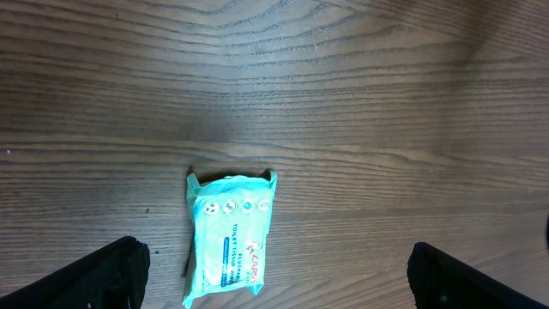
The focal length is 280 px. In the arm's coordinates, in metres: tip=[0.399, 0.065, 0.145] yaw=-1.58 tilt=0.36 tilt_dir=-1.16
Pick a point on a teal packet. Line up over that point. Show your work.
Teal packet: pixel (229, 202)
Going straight down, the gripper lands at: (215, 141)
Error right in the image ≈ 0.006 m
Error up in the image ≈ -0.047 m
Image right, in the arm's axes = (cos(yaw), sin(yaw)) = (cos(-1.58), sin(-1.58)) = (-0.009, -1.000)
Image up, in the arm's axes = (-sin(yaw), cos(yaw)) = (1.000, -0.009)
Move = error right × image right + error up × image up = 0.006 × (-0.009, -1.000) + (-0.047) × (1.000, -0.009) = (-0.047, -0.006) m
New position = tip + move = (0.399, 0.065) + (-0.047, -0.006) = (0.352, 0.059) m
Length of the move = √((-0.047)² + (-0.006)²) = 0.047 m
Lined up before moving (within 0.02 m)? 0.047 ≥ 0.02, so no
